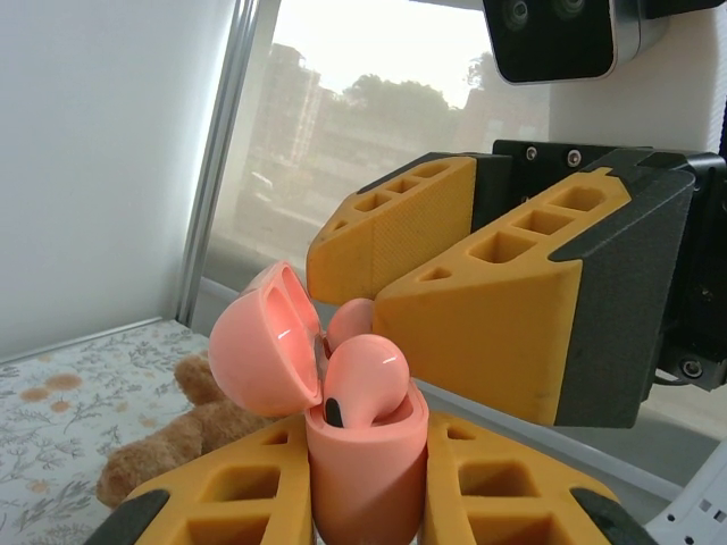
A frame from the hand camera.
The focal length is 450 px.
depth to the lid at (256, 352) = 0.072 metres
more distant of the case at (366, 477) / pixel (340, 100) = Pixel (340, 100)
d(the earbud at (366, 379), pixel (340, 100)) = 0.782 metres
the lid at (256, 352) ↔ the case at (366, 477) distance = 0.026 metres
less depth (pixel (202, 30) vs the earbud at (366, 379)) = The earbud at (366, 379)
